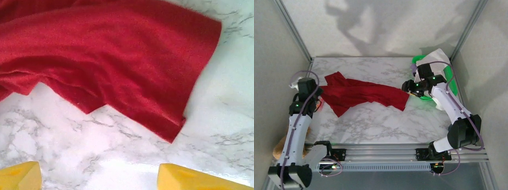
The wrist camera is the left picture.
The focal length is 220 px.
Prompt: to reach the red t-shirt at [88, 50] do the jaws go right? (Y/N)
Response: N

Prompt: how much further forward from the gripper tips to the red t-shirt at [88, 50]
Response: about 0.19 metres

